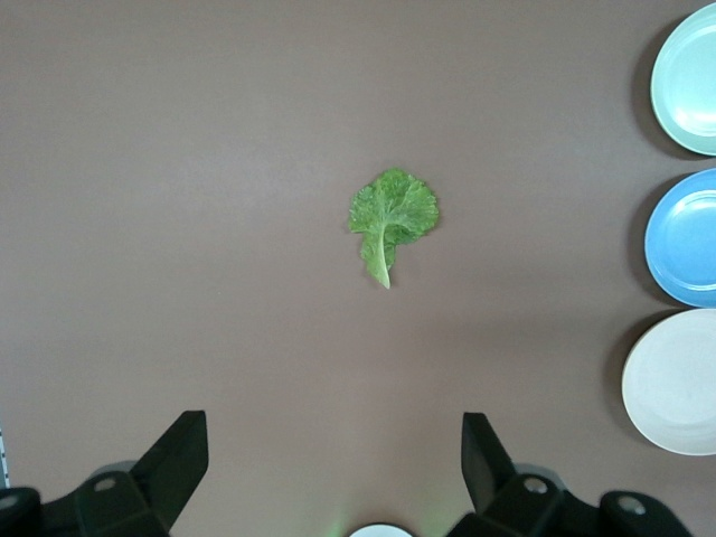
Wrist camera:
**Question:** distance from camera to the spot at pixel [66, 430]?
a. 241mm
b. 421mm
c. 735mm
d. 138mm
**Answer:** c

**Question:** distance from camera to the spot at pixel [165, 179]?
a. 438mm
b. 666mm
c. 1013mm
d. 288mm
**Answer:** b

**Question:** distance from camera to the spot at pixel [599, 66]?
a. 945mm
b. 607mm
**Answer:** b

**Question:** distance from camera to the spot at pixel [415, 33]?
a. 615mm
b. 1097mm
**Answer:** a

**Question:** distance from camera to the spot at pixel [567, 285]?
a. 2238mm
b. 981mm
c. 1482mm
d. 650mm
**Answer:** d

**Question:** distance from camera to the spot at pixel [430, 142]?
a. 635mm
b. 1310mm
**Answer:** a

